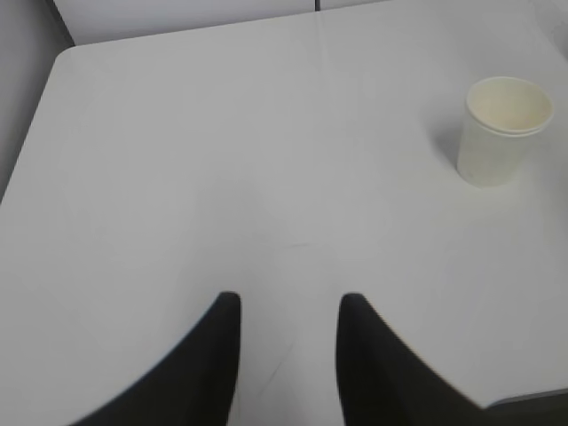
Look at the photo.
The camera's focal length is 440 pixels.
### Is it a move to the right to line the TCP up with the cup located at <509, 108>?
yes

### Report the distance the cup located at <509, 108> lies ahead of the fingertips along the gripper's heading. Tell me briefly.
The cup located at <509, 108> is 0.316 m ahead.

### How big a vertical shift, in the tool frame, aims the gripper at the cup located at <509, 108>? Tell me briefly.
That's 0.003 m up, gripper frame.

